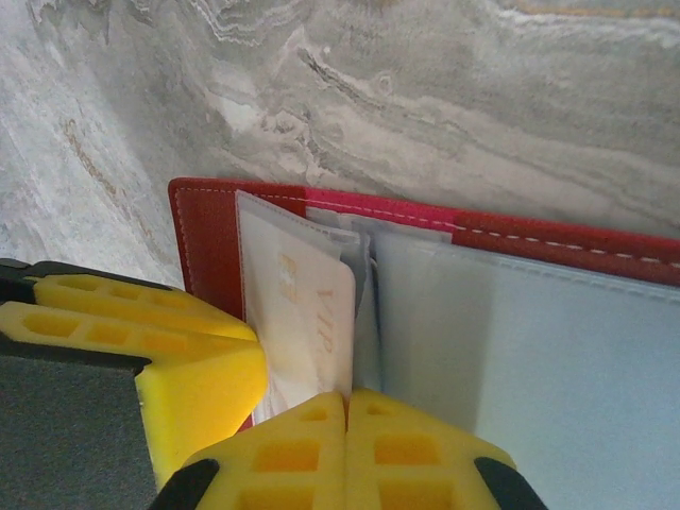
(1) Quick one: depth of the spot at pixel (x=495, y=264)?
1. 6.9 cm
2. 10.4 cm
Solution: 1.
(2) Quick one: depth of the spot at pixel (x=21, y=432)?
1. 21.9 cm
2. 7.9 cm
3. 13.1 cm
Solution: 2.
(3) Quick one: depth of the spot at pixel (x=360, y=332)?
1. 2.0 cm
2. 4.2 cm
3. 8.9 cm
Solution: 3.
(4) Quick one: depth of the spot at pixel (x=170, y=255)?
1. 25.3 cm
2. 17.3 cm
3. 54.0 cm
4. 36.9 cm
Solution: 2.
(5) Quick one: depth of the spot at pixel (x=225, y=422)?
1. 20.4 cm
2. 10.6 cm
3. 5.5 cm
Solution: 2.
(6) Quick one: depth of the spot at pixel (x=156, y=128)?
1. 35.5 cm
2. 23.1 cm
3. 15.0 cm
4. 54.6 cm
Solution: 3.
